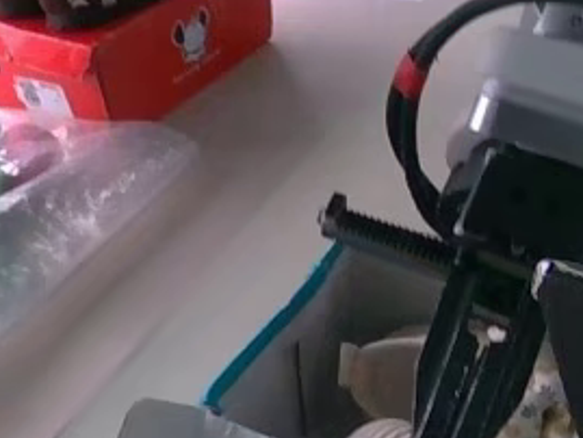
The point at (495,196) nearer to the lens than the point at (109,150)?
yes
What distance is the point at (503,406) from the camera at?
approximately 24.2 cm
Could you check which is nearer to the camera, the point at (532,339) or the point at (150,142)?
the point at (532,339)
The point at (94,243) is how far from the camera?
approximately 51.1 cm
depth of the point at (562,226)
approximately 24.1 cm
